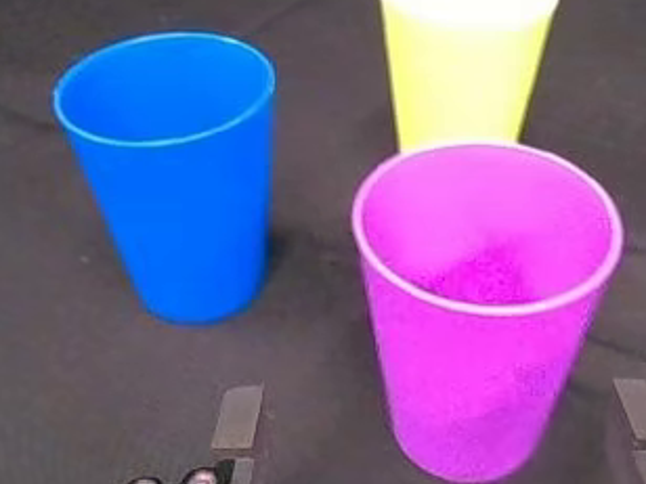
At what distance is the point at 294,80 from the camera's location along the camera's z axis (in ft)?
1.32

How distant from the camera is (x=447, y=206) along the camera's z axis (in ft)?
0.76

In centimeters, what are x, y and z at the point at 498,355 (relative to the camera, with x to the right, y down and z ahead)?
(3.9, 2.5, 18.2)

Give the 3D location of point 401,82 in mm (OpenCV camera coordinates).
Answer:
(29, -59, 301)

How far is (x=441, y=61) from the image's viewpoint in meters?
0.28

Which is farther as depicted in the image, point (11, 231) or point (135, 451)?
point (11, 231)

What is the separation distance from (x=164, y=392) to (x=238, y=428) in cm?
9.9

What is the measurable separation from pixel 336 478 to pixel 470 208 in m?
0.09

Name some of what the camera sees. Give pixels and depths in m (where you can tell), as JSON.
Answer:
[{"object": "blue cup", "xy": [173, 174], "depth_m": 0.230}, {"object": "purple cup", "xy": [487, 304]}]

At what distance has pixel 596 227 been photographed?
200 millimetres

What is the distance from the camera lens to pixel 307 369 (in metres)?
0.27

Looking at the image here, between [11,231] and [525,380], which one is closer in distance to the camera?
[525,380]

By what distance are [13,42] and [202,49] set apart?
21.1 centimetres

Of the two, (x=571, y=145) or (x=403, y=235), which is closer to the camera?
(x=403, y=235)

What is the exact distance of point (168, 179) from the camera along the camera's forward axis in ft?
0.76

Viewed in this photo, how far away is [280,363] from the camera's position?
0.889ft

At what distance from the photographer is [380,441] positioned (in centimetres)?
24.7

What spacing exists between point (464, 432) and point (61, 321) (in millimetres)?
148
